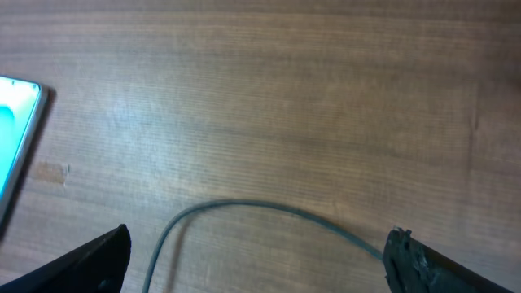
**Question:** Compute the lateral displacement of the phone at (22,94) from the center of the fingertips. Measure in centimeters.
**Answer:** To line the gripper up with the phone at (22,94), it needs to move 20 cm to the left.

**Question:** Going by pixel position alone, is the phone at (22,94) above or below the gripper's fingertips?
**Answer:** The phone at (22,94) appears above the gripper's fingertips in the photo.

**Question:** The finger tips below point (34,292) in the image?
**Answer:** No.

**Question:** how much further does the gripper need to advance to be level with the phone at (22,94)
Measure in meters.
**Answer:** For the fingertips to be even with the phone at (22,94), the arm must advance 0.15 m.

